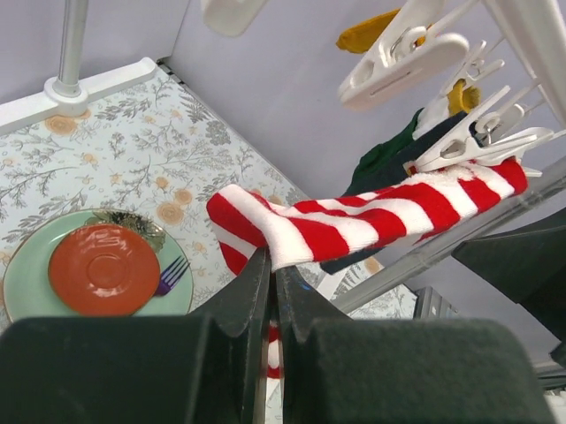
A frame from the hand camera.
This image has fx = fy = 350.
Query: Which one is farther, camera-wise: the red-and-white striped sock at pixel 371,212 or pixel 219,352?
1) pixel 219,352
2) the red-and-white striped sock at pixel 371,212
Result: 2) the red-and-white striped sock at pixel 371,212
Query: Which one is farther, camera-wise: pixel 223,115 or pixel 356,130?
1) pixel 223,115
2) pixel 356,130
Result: 1) pixel 223,115
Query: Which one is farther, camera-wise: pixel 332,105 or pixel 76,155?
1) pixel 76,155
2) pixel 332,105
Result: 2) pixel 332,105
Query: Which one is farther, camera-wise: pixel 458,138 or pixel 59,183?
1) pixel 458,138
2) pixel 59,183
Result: 2) pixel 59,183
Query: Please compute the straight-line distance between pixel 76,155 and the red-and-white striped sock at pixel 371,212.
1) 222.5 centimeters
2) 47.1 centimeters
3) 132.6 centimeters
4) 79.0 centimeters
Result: 2) 47.1 centimeters
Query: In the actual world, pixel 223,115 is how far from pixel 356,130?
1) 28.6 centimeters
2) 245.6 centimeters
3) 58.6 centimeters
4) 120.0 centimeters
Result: 1) 28.6 centimeters
